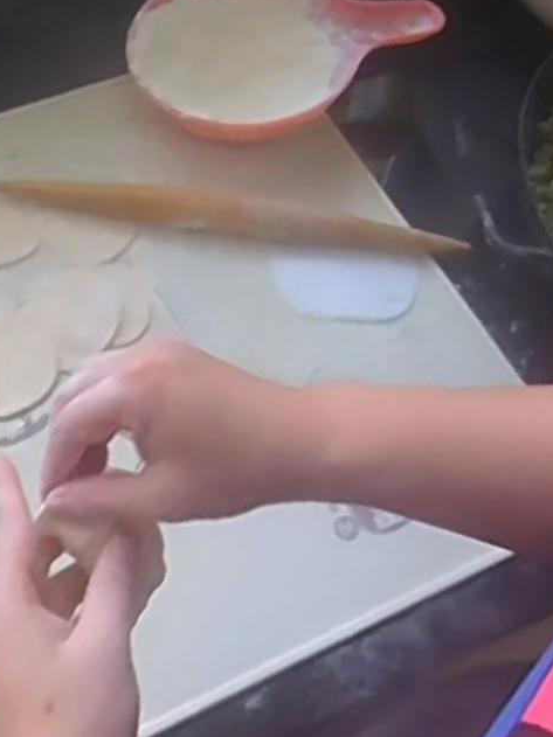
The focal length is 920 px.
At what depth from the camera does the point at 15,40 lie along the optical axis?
0.791m

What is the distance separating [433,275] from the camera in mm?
650

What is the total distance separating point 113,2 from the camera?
0.786 meters

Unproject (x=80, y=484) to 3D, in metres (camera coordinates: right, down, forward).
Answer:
(-0.079, 0.045, 0.373)

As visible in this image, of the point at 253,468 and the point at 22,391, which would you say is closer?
the point at 253,468

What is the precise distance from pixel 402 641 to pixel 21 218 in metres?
0.367

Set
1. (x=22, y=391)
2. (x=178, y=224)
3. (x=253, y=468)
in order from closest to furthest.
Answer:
(x=253, y=468)
(x=22, y=391)
(x=178, y=224)

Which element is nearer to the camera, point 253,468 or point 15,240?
point 253,468

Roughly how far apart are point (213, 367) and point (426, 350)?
290 millimetres

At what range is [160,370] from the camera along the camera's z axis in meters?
0.355

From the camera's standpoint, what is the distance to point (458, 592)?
0.560 meters

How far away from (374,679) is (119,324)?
0.848ft

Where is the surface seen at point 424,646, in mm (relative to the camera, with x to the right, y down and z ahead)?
(79, 149, 552)

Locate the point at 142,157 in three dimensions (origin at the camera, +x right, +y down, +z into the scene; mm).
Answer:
(-99, -156, 661)

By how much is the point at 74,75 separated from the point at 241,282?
0.336m

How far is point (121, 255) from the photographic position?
0.632 m

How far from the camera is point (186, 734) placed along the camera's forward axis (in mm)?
516

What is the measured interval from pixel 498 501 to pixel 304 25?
0.466 metres

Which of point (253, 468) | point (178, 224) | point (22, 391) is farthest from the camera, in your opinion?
point (178, 224)

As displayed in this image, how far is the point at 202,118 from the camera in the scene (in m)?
0.632

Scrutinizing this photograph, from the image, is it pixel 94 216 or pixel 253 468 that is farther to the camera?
pixel 94 216

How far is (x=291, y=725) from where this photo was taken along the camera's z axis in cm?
52.3

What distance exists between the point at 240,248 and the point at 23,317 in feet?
0.515
